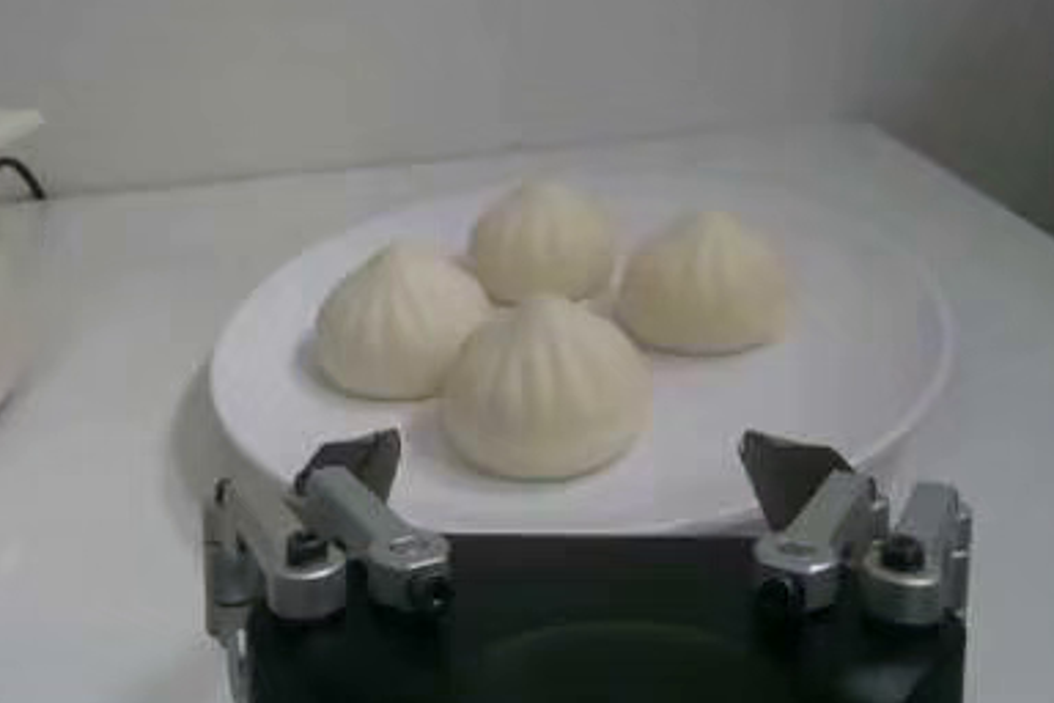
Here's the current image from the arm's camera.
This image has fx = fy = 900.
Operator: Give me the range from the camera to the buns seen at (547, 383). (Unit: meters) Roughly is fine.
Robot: 0.31
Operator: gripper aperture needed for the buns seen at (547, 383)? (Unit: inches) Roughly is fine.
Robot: 3
